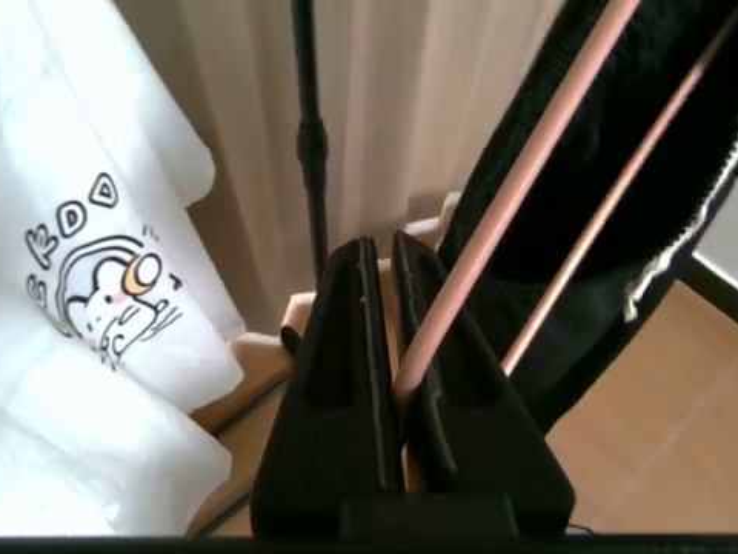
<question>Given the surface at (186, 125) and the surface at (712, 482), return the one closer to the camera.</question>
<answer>The surface at (186, 125).</answer>
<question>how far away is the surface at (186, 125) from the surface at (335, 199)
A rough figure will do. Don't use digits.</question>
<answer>Forty-seven centimetres.</answer>
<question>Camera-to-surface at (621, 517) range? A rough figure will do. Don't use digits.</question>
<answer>One hundred ten centimetres.</answer>
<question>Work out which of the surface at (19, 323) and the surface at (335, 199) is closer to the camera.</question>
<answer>The surface at (19, 323).</answer>
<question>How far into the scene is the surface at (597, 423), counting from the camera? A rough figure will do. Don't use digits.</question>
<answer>One hundred twenty-one centimetres.</answer>
